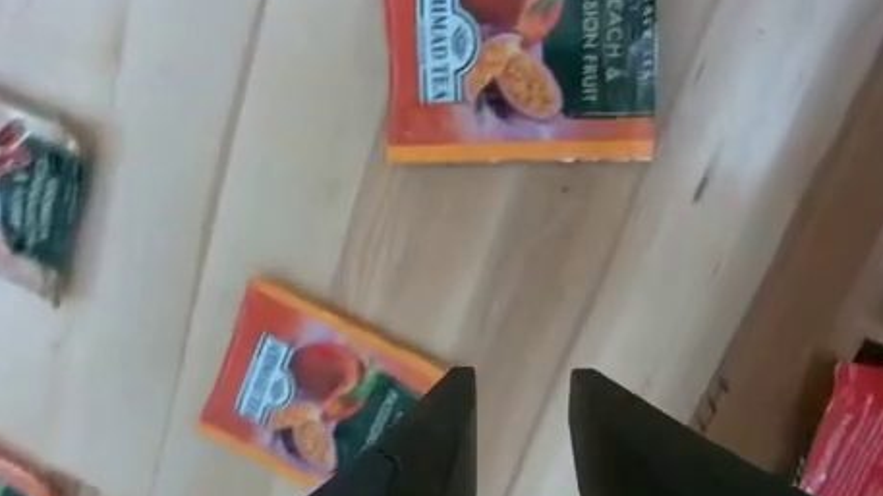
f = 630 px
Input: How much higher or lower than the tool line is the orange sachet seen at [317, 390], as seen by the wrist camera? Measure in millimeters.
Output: Down: 51 mm
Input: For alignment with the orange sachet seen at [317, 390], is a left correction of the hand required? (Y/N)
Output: Y
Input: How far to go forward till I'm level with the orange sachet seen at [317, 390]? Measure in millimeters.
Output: 87 mm
